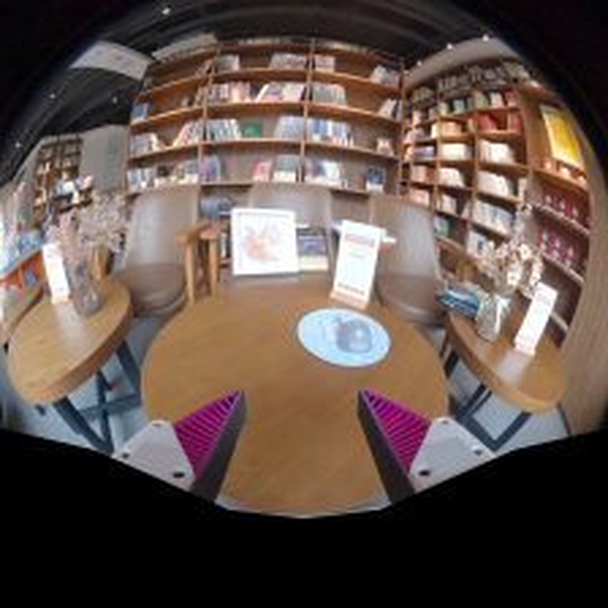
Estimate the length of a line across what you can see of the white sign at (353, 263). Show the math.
True span ≈ 9.3 cm
Edges: (337, 260), (372, 267)
Span in the image = √((372 - 337)² + (267 - 260)²) = 36 px
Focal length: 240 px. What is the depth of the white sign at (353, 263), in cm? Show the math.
Distance = focal length · true span / span in the image = 240 · 9.3 / 36 = 62.0 cm
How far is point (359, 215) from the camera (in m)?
2.23
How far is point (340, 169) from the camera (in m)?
1.76
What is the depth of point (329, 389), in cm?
37.2
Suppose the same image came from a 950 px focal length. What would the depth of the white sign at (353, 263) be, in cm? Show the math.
Distance = focal length · true span / span in the image = 950 · 9.3 / 36 = 245.4 cm
